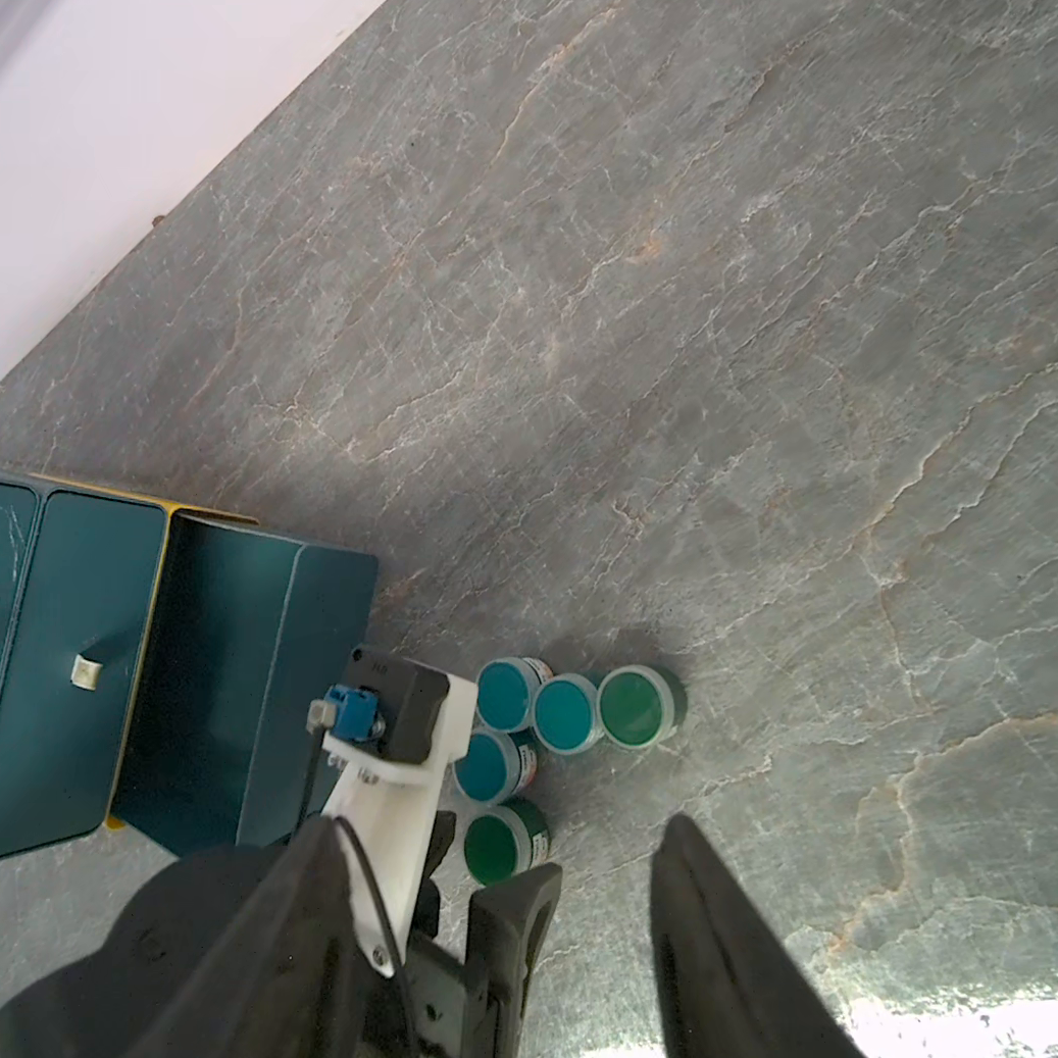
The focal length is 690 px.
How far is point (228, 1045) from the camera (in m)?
0.06
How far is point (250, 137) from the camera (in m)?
0.60
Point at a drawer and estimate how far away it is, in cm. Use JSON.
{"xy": [95, 560], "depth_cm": 39.1}
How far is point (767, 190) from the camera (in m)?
0.36
